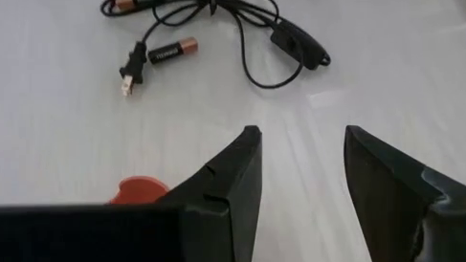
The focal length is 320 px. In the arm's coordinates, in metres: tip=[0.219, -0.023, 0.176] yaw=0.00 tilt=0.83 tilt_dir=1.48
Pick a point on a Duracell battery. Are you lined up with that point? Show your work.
Duracell battery: at (187, 46)
Going straight down, the gripper lands at: (270, 209)
Error right in the picture ~ -0.089 m
Error up in the picture ~ 0.154 m
Picture right, in the arm's axes = (cos(yaw), sin(yaw)) = (cos(0.00), sin(0.00)) = (1.000, 0.000)
Picture up, in the arm's axes = (-sin(yaw), cos(yaw)) = (0.000, 1.000)
Move = error right * picture right + error up * picture up = -0.089 * (1.000, 0.000) + 0.154 * (0.000, 1.000) = (-0.089, 0.154) m
Goal = tip + move = (0.219, -0.023) + (-0.089, 0.154) = (0.130, 0.131) m
Distance to move = sqrt((-0.089)**2 + 0.154**2) = 0.178 m
Lined up (within 0.02 m)? 0.178 >= 0.02, so no
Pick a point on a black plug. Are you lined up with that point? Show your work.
Black plug: at (131, 72)
Going straight down, the gripper lands at: (270, 209)
Error right in the picture ~ -0.135 m
Error up in the picture ~ 0.117 m
Picture right, in the arm's axes = (cos(yaw), sin(yaw)) = (cos(0.00), sin(0.00)) = (1.000, 0.000)
Picture up, in the arm's axes = (-sin(yaw), cos(yaw)) = (0.000, 1.000)
Move = error right * picture right + error up * picture up = -0.135 * (1.000, 0.000) + 0.117 * (0.000, 1.000) = (-0.135, 0.117) m
Goal = tip + move = (0.219, -0.023) + (-0.135, 0.117) = (0.084, 0.094) m
Distance to move = sqrt((-0.135)**2 + 0.117**2) = 0.179 m
Lined up (within 0.02 m)? 0.179 >= 0.02, so no
